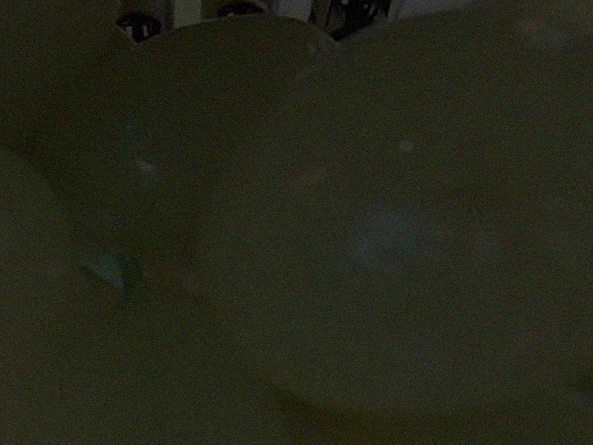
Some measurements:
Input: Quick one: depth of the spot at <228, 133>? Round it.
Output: 9 cm
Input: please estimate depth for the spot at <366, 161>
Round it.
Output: 7 cm
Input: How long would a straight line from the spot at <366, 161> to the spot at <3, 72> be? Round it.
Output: 5 cm
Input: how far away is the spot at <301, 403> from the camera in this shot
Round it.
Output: 8 cm
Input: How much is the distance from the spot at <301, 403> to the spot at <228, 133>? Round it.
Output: 4 cm
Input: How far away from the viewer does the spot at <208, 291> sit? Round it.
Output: 8 cm
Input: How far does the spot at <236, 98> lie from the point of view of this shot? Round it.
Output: 9 cm
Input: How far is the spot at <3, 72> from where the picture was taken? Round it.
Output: 8 cm
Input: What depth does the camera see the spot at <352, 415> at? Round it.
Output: 7 cm
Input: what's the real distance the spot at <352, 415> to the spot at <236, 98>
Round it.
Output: 4 cm
